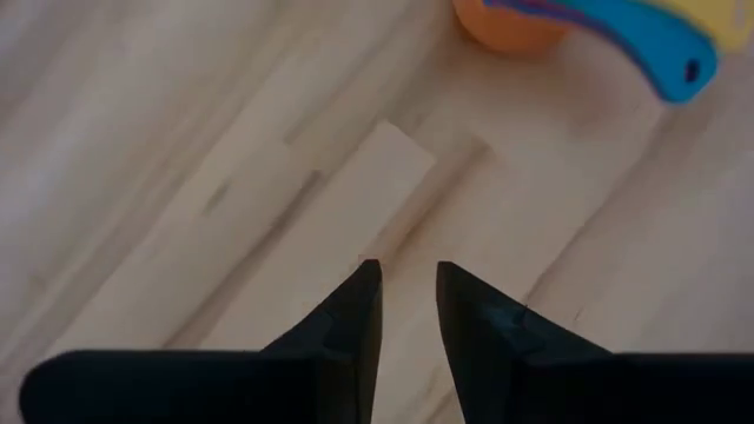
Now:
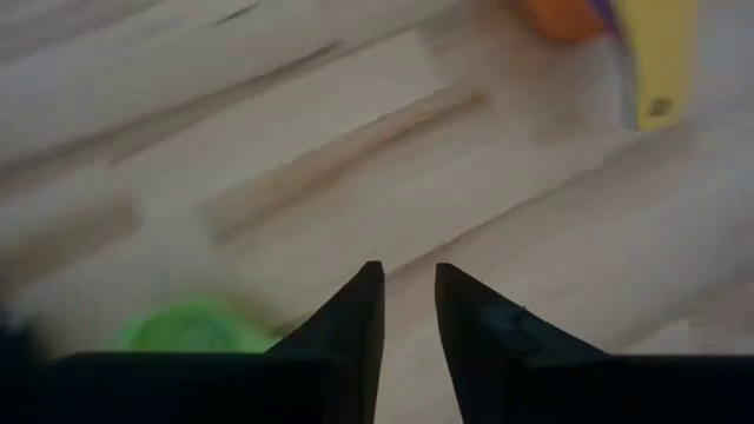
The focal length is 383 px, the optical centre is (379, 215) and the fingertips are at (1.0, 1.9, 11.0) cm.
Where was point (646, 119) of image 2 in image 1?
[683, 89]
